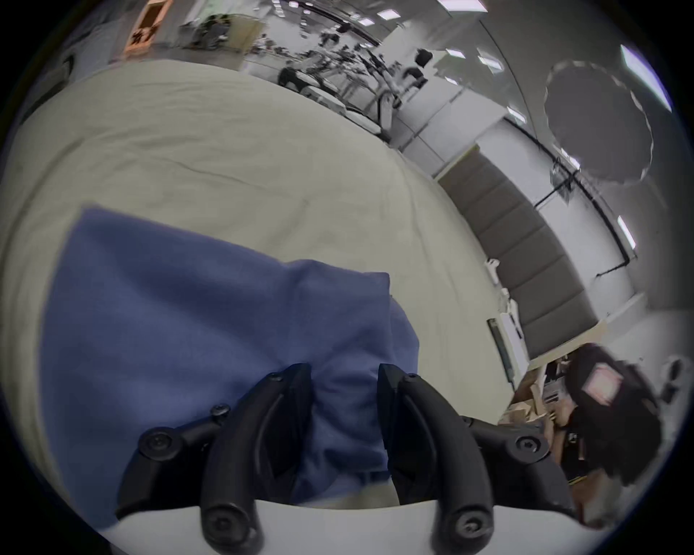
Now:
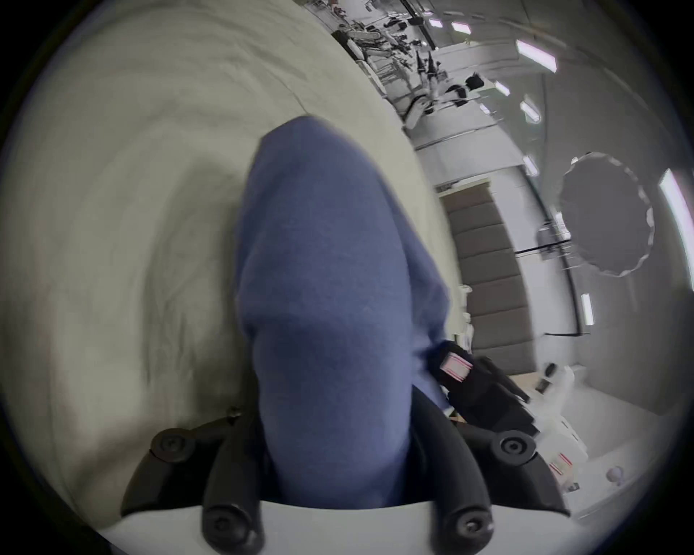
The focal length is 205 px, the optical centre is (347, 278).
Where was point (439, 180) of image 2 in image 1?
[436, 166]
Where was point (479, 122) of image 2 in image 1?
[450, 94]
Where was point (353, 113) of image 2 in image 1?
[265, 140]
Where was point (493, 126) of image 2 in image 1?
[464, 91]
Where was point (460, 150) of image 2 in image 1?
[443, 128]
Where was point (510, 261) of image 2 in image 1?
[529, 215]
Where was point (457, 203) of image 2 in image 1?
[454, 179]
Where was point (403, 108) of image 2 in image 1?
[374, 113]
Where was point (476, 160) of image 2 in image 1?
[462, 131]
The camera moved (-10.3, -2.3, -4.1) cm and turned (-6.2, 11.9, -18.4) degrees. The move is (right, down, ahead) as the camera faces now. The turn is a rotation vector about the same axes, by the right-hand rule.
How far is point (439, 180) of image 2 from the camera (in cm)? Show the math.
In image 1: (436, 166)
Lens distortion: too large to triangulate
Depth ≈ 250.8 cm
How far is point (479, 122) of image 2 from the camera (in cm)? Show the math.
In image 1: (450, 94)
Lens distortion: too large to triangulate
Depth ≈ 227.6 cm
